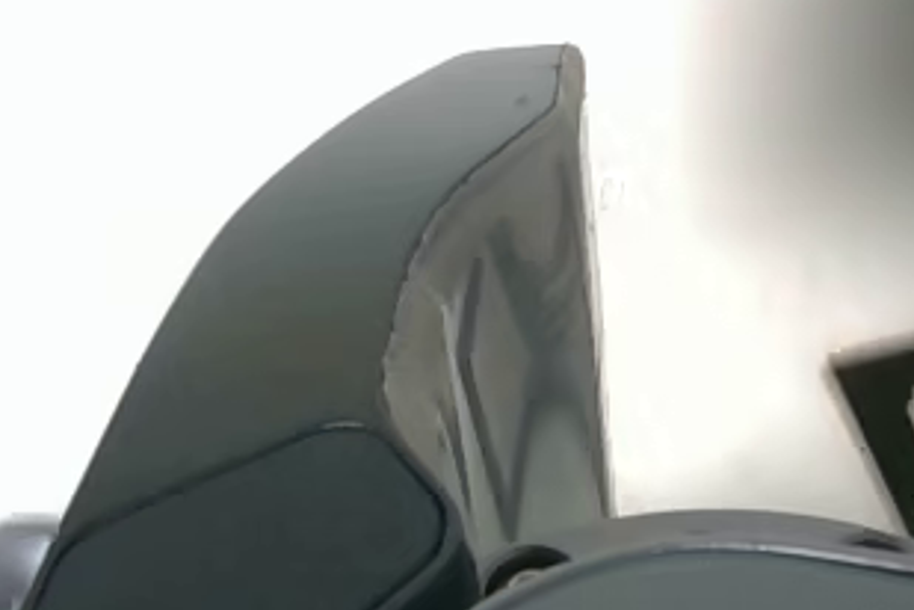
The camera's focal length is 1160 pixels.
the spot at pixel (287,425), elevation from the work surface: 20.4 cm.
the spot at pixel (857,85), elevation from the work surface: 0.0 cm.
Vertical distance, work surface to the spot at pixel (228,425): 20.4 cm.
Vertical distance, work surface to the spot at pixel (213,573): 21.5 cm.
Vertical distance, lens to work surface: 25.5 cm.
